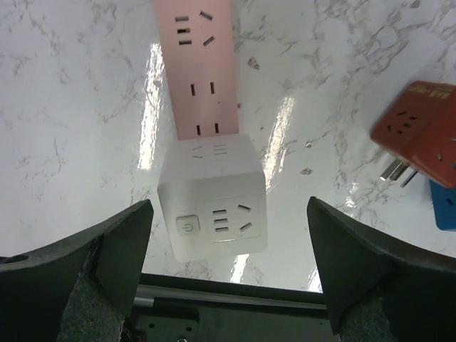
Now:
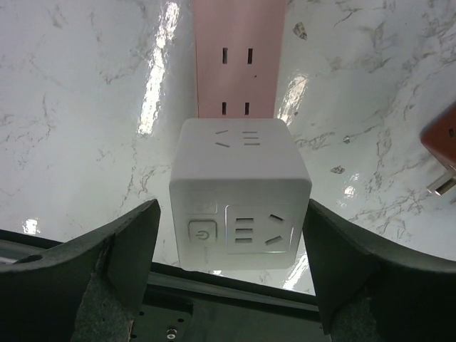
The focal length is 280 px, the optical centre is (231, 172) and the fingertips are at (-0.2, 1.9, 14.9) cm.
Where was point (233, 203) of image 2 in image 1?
[208, 199]
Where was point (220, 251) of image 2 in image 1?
[205, 240]
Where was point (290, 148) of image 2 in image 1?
[249, 152]
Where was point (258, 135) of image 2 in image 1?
[226, 146]
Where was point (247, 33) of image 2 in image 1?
[207, 70]
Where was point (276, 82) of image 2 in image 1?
[236, 105]
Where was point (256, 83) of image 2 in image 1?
[220, 107]
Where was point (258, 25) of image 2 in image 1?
[214, 64]
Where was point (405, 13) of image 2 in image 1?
[333, 40]
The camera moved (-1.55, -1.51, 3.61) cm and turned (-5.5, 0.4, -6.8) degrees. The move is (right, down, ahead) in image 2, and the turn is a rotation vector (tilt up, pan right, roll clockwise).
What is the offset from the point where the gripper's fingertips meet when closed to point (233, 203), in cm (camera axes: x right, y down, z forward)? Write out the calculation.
In image 1: (208, 199)
Lens distortion: small
Corrected for the turn = (208, 199) rotated by (5.5, -0.4, 6.8) degrees = (205, 169)
Shift in y = 169 − 203 = -34 px
Pixels from centre = 169 − 172 = -3 px
Depth = (focal length × move down − pixels from centre × move ahead) / shift = (280 × (-1.51) − (-3) × 3.61) / (-34) = (-422.8 − (-10.83)) / (-34) = -411.97 / (-34) = 12.1 cm
Right of the camera = (x − centre x) × depth / focal length = (233 − 231) × 12.1 / 280 = 0.1 cm
Down from the camera = (y − centre y) × depth / focal length = (203 − 172) × 12.1 / 280 = 1.3 cm
Offset = (right, down, depth) − fingertips = (0.1, 1.3, 12.1) − (-0.2, 1.9, 14.9) = (0.3, -0.6, -2.8) cm
Between the fingers? no
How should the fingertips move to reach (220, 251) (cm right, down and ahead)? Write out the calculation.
In image 1: (205, 240)
Lens distortion: small
Corrected for the turn = (205, 240) rotated by (5.5, -0.4, 6.8) degrees = (197, 209)
Shift in y = 209 − 251 = -42 px
Pixels from centre = 209 − 172 = 37 px
Depth = (focal length × move down − pixels from centre × move ahead) / shift = (280 × (-1.51) − 37 × 3.61) / (-42) = (-422.8 − 133.57) / (-42) = -556.37 / (-42) = 13.2 cm
Right of the camera = (x − centre x) × depth / focal length = (220 − 231) × 13.2 / 280 = -0.5 cm
Down from the camera = (y − centre y) × depth / focal length = (251 − 172) × 13.2 / 280 = 3.7 cm
Offset = (right, down, depth) − fingertips = (-0.5, 3.7, 13.2) − (-0.2, 1.9, 14.9) = (-0.3, 1.8, -1.7) cm
Between the fingers? maybe
